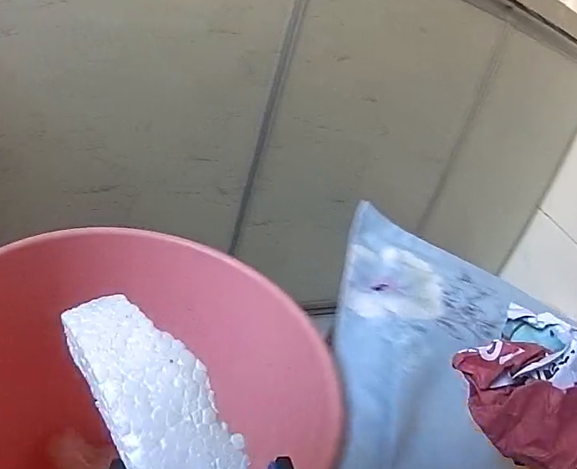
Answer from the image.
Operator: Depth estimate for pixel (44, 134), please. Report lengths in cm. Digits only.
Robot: 58.4
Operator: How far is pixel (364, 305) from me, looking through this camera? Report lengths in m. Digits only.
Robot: 0.342
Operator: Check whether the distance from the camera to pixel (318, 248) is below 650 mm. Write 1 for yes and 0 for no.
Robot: 0
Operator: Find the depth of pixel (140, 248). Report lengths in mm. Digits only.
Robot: 321
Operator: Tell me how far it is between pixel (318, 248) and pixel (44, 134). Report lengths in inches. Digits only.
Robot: 20.2
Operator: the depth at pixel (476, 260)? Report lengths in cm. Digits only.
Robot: 118.7
